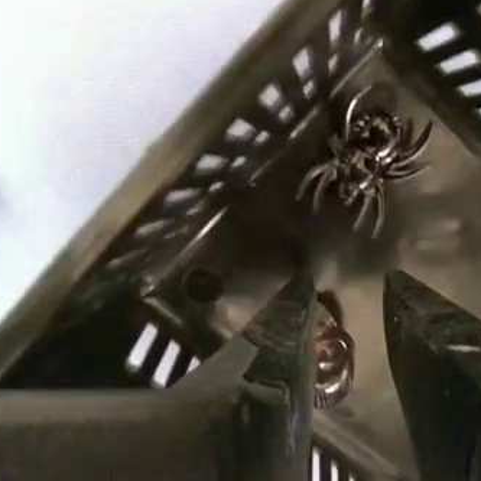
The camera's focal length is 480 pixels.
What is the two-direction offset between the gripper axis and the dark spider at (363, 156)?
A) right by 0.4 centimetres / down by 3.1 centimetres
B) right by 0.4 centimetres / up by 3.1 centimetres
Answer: B)
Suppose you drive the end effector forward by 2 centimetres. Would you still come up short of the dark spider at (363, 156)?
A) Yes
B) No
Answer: B)
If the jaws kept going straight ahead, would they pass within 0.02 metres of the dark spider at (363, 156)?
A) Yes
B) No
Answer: B)
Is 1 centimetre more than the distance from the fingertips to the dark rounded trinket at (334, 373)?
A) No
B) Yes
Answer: A)
